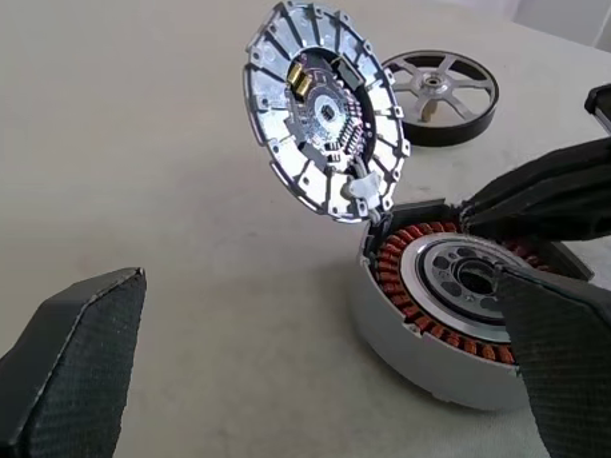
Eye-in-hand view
For this image, determine the depth of the lid at 324,114. Measure in inches.

7.8

Along the viewing direction, how far away is the motor housing at 422,347? Measure in inches.

6.9

In this image, which is closer: the spot at 395,227 or the spot at 276,135?

spot at 276,135

Which sits closer to the camera, the spot at 534,247 or the spot at 474,431, in this frame?

spot at 474,431

